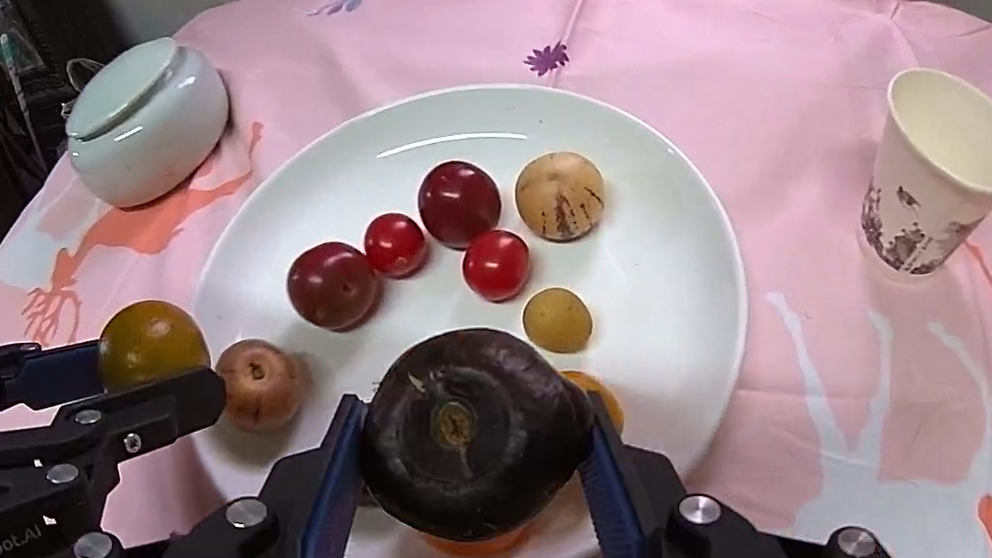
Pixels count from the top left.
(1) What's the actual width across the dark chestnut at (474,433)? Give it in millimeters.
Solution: Somewhere near 42 millimeters.
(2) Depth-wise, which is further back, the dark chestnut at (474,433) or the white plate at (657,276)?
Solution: I think the white plate.
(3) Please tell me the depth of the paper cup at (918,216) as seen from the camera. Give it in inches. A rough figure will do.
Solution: I'd estimate 7 inches.
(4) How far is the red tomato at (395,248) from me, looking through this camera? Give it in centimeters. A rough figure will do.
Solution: The camera is 25 centimeters from the red tomato at (395,248).
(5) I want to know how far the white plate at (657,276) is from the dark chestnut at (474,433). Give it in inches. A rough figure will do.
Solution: My estimate is 6 inches.
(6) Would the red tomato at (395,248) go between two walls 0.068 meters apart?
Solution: Yep.
